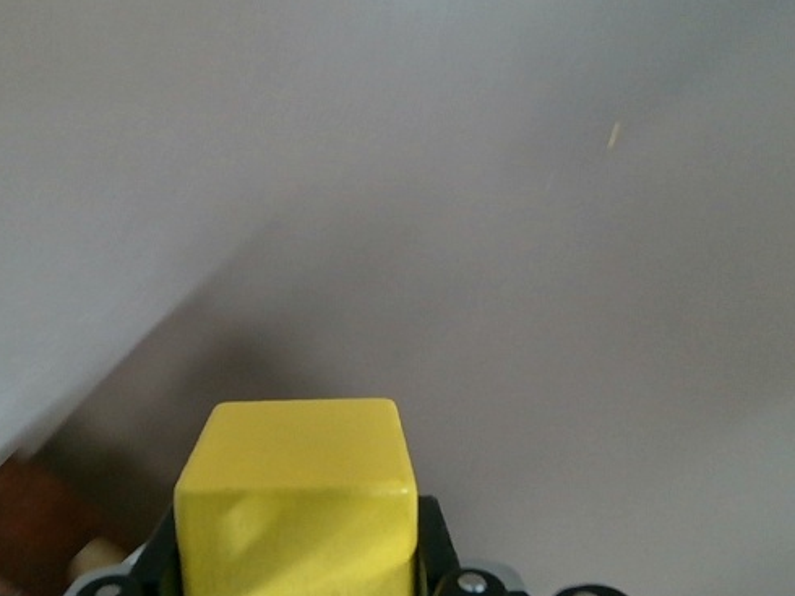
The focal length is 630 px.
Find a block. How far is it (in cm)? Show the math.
Pixel: (297, 494)
Edges: (180, 542), (416, 542)
Size in pixels = 416 - 180 = 236 px
Physical size: about 4.8 cm
Distance = focal length * physical size / size in pixels = 630 * 4.8 / 236 = 12.8 cm
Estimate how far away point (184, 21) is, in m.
0.36
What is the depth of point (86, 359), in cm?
42.8
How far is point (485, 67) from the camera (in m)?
0.37
